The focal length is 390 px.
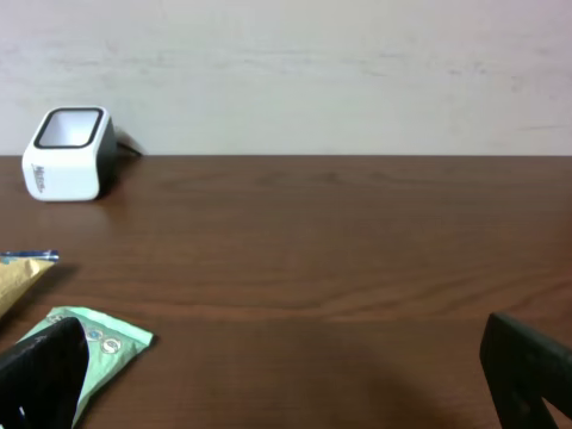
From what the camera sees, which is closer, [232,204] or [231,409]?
[231,409]

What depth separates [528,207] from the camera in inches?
18.37

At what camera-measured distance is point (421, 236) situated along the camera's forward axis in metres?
0.41

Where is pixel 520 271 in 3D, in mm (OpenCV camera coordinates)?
(219, 53, 363)

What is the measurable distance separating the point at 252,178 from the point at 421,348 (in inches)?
12.48

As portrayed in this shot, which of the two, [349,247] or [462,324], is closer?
[462,324]

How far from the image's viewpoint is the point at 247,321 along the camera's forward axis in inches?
12.10

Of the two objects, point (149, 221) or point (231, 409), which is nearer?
point (231, 409)

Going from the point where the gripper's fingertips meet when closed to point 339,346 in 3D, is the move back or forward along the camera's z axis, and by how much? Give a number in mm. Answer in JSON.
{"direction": "forward", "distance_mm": 193}

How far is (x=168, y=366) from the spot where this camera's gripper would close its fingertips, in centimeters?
20.7

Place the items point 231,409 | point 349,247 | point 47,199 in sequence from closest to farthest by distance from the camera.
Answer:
point 231,409
point 349,247
point 47,199

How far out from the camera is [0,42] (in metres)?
0.50

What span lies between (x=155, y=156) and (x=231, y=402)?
0.43 metres

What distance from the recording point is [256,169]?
0.55m

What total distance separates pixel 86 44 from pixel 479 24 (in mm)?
526

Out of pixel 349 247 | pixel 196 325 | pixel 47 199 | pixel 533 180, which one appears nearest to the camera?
pixel 196 325

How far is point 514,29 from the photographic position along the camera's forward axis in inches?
20.49

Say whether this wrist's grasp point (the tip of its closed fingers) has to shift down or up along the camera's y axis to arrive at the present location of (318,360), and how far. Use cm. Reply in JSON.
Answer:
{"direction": "down", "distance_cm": 7.0}

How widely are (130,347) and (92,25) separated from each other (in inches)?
17.12

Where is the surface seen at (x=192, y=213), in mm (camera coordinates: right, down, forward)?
(-108, -1, 445)

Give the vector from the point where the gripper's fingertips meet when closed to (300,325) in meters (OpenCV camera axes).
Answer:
(0.014, 0.053, 0.209)

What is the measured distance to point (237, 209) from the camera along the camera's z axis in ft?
1.49

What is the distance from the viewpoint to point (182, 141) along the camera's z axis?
22.77 inches

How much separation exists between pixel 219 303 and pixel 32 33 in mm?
454

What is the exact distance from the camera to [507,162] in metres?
0.58

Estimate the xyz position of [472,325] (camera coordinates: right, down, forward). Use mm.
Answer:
(146, 87, 305)

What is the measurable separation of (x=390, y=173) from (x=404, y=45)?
0.17 meters
